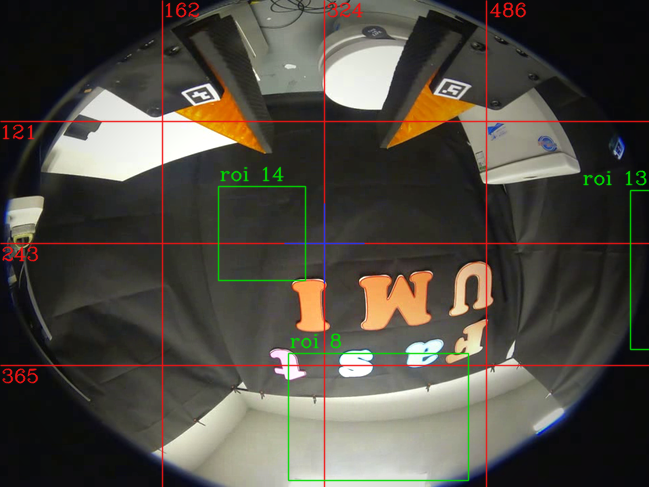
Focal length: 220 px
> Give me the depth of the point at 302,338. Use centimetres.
113.7 cm
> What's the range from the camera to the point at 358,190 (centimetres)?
109.1 cm
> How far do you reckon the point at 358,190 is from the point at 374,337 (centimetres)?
93.6 cm
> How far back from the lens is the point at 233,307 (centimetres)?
111.4 cm
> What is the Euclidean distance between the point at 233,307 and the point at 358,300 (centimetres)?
69.9 cm
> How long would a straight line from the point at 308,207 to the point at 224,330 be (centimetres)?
98.2 cm
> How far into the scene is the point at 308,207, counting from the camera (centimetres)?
109.4 cm
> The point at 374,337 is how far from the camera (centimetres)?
111.3 cm
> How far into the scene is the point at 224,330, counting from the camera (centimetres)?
112.4 cm
